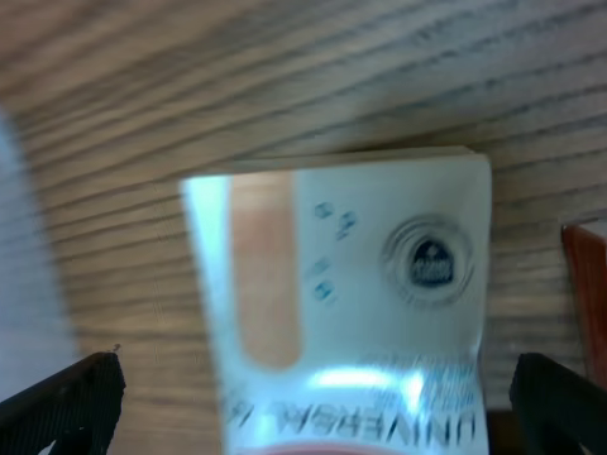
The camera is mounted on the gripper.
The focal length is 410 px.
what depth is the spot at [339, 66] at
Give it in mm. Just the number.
126

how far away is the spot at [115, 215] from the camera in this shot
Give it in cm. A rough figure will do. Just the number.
16

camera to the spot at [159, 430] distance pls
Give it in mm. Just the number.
177

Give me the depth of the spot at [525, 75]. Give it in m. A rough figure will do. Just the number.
0.11

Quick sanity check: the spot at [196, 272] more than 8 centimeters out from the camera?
yep

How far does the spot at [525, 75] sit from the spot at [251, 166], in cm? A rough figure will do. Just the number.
9

